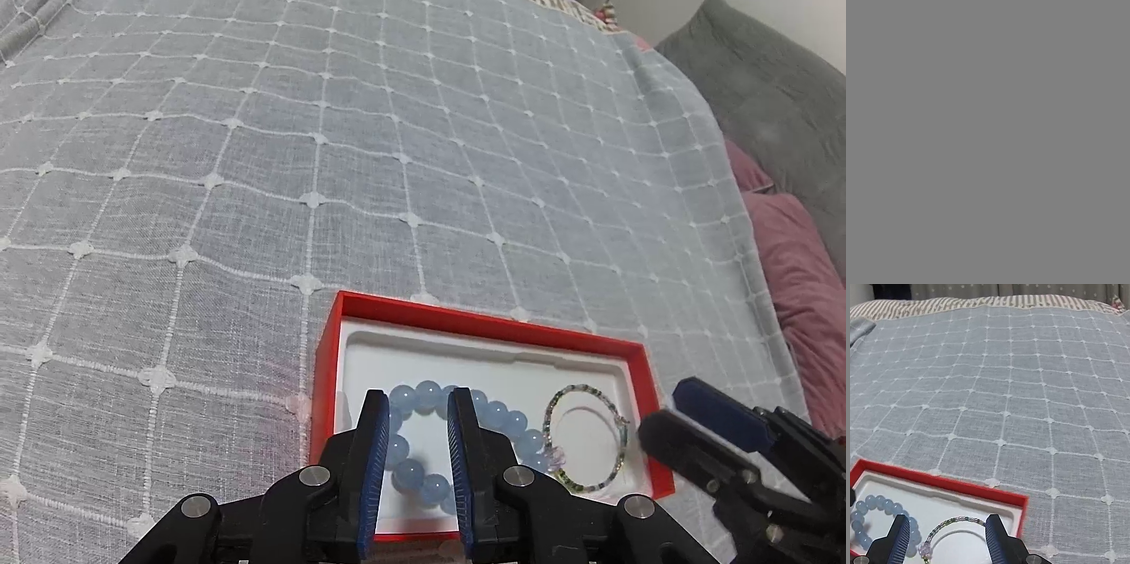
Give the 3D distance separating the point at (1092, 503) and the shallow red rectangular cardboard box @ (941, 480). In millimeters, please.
173 millimetres.

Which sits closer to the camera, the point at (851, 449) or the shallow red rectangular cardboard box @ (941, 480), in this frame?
The shallow red rectangular cardboard box @ (941, 480).

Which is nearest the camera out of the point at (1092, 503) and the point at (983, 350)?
The point at (1092, 503).

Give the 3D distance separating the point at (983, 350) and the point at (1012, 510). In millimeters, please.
523 millimetres.

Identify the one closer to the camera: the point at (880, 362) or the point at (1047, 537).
The point at (1047, 537).

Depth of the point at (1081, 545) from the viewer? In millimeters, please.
176 millimetres.

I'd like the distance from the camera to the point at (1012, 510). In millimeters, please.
164 millimetres.

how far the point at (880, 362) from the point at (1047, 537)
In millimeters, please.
714 millimetres.

